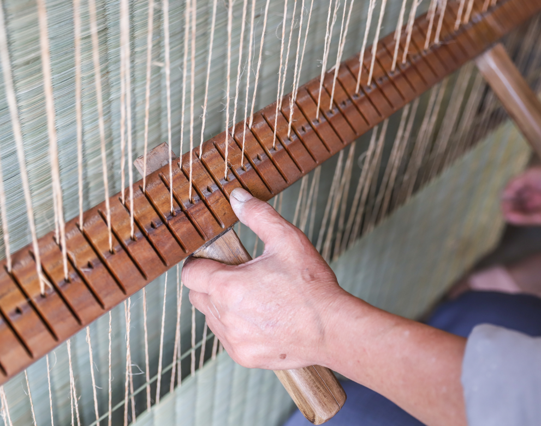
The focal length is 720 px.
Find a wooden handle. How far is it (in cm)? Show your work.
Pixel: (299, 380)
Opposite edges: (218, 237), (331, 416)
Span in the image = √((331 − 218)² + (416 − 237)²) = 212 px
Actual span ≈ 18.0 cm
Distance = focal length × actual span / span in the image = 720 × 18.0 / 212 = 61.1 cm
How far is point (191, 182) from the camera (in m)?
0.593
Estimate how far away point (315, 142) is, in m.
0.653
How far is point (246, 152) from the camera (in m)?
0.620
